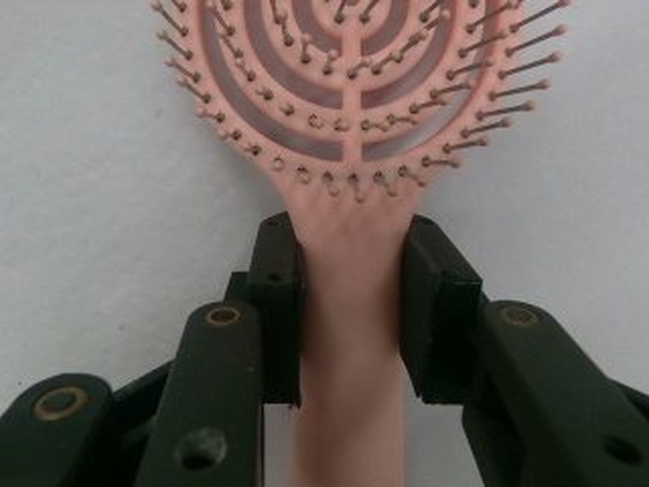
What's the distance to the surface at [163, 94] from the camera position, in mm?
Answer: Roughly 99 millimetres from the viewpoint.
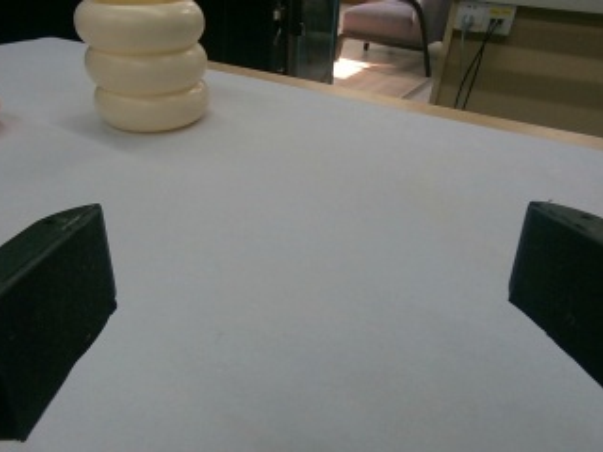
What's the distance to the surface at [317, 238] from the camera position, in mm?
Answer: Roughly 239 millimetres from the viewpoint.
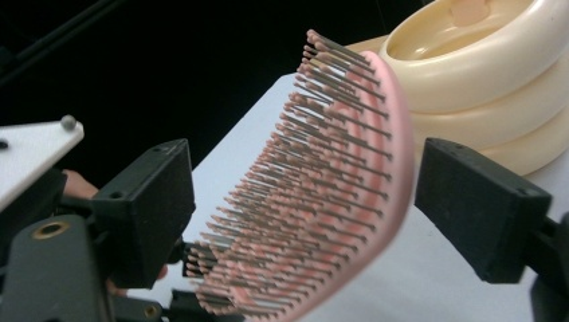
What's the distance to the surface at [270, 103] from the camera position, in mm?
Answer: Roughly 513 millimetres from the viewpoint.
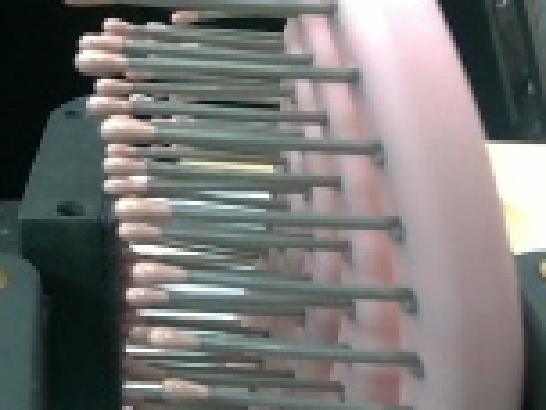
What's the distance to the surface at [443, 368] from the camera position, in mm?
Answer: Roughly 68 millimetres from the viewpoint.
